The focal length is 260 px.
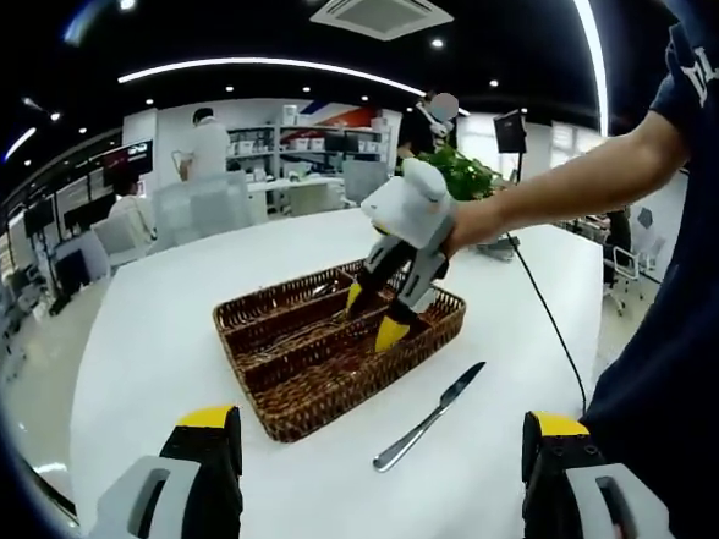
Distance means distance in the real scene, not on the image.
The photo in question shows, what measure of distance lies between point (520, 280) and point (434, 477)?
567mm

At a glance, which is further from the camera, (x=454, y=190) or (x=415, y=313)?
(x=454, y=190)

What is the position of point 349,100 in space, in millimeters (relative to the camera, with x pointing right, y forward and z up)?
(-298, 4495, 3472)

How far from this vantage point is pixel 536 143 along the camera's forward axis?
3714mm

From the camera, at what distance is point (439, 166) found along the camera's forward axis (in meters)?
0.71

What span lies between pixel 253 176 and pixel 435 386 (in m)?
4.04

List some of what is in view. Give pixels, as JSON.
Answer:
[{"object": "white worktop", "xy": [163, 337]}]

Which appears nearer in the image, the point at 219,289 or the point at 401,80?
the point at 219,289

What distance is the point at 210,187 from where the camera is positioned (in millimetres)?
922

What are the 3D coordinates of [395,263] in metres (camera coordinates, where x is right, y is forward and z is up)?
(0.042, 0.299, 0.007)

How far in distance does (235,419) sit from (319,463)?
0.17 m

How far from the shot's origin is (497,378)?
0.987 ft

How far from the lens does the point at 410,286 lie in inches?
10.43

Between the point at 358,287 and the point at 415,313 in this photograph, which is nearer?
the point at 415,313

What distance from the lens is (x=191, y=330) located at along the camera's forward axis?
38.6 centimetres

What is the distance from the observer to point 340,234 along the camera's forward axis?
890 millimetres

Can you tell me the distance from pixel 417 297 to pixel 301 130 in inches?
184.37

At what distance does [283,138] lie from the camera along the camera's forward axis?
3959 mm
